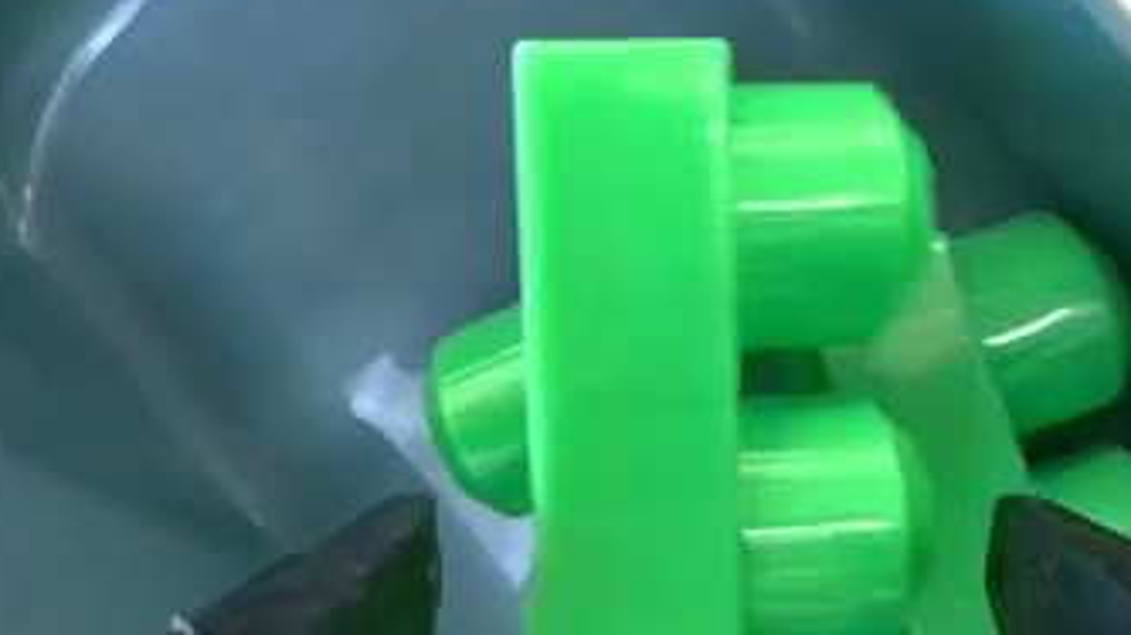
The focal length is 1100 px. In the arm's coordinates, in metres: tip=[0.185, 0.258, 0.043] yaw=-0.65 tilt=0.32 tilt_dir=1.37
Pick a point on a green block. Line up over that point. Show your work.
Green block: at (630, 385)
Where the gripper would land: (738, 552)
Offset right in the picture ≈ -0.010 m
Offset up in the picture ≈ 0.018 m
Picture right, in the arm's axes = (cos(yaw), sin(yaw)) = (cos(-0.65), sin(-0.65)) = (0.796, -0.605)
Picture up, in the arm's axes = (-sin(yaw), cos(yaw)) = (0.605, 0.796)
Move = offset right * picture right + offset up * picture up = -0.010 * (0.796, -0.605) + 0.018 * (0.605, 0.796) = (0.003, 0.020) m
New position = tip + move = (0.185, 0.258) + (0.003, 0.020) = (0.188, 0.278) m
Length of the move = sqrt(0.003^2 + 0.020^2) = 0.02022 m
Lined up before the move (within 0.02 m)? 0.02022 >= 0.02, so no
